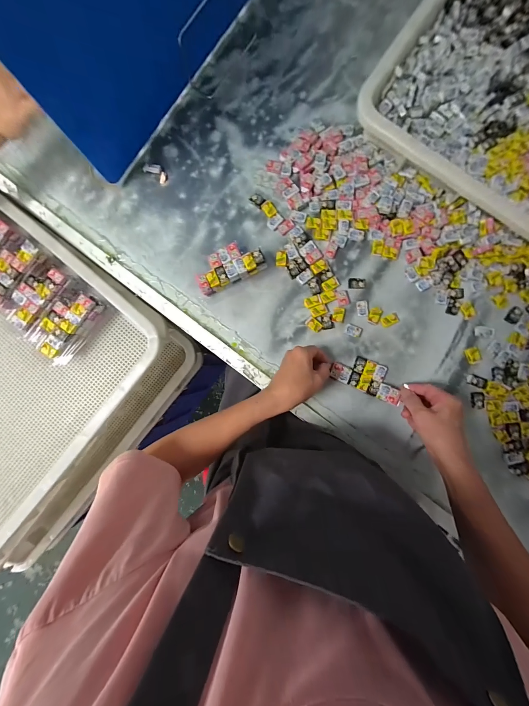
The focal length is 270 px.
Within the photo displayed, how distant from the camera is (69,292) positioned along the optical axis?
0.486 m

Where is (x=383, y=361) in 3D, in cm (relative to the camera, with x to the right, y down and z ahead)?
(20.2, 1.4, 45.2)

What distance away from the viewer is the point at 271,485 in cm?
26.2

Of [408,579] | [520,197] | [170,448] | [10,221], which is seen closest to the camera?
[408,579]

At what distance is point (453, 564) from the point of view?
253 millimetres

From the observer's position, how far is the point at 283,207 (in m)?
0.469

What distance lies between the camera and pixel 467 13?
44.5 centimetres

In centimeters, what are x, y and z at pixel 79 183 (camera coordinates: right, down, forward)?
(-34.3, -31.4, 49.4)

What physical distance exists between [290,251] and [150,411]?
1.446ft

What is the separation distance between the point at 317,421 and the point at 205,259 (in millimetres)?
346

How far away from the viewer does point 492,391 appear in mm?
437

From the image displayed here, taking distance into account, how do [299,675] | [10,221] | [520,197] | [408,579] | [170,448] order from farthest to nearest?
[10,221] > [520,197] > [170,448] > [408,579] > [299,675]

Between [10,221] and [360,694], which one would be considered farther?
[10,221]

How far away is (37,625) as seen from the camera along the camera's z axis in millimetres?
164

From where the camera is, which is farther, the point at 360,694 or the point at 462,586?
the point at 462,586

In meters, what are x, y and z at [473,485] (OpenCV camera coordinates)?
(0.255, 0.162, 0.326)

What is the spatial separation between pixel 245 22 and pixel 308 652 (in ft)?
2.841

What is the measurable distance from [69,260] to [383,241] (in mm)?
549

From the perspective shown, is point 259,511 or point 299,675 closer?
point 299,675

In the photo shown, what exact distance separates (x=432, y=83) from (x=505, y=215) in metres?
0.246

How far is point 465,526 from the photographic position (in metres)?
0.336

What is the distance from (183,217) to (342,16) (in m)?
0.466

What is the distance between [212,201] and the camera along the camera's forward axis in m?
0.480
